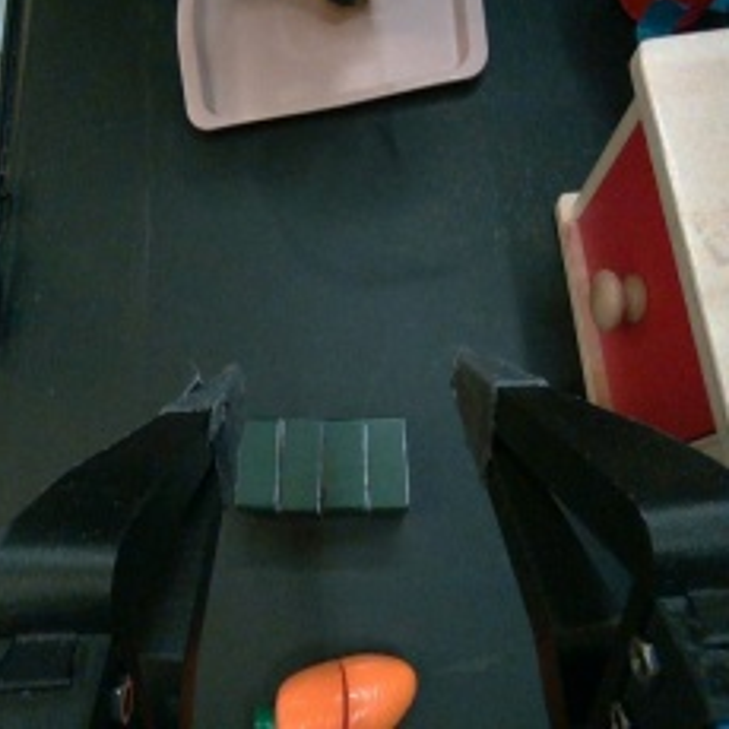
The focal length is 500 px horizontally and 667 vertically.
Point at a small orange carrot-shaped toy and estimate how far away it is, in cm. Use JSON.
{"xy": [369, 692], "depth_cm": 22.8}
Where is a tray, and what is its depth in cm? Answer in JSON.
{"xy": [255, 42], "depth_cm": 37.8}
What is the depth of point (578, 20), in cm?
36.7
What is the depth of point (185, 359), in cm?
31.0
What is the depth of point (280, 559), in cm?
27.3
